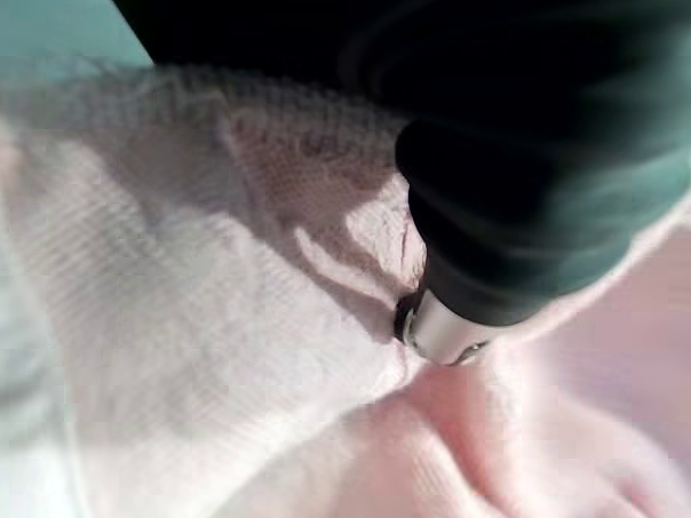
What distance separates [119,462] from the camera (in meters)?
0.121

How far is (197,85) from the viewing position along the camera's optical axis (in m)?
0.118

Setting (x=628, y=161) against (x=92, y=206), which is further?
(x=92, y=206)

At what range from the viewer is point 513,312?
0.082 metres

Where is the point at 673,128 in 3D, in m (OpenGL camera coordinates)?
(0.042, 0.017, -0.046)

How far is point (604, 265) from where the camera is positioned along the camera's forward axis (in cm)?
7.0

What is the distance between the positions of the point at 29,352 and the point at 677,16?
0.561 feet

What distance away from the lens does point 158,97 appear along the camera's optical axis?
0.121 meters

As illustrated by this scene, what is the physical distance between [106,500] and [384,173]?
144mm

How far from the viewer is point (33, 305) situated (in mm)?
117

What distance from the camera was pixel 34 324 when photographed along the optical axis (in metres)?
0.117

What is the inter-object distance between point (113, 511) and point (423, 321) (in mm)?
127

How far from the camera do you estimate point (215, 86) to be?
117 mm

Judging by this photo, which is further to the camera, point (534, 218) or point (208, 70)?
point (208, 70)

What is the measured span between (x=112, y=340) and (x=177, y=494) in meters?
0.061

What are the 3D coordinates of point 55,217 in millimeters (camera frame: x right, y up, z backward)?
(-95, 13, -118)

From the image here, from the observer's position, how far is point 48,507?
11.5 centimetres

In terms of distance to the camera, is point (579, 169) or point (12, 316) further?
point (12, 316)

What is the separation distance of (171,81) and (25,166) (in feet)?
0.178

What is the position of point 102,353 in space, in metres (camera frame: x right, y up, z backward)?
(-0.083, -0.033, -0.122)

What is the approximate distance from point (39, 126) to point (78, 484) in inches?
4.69
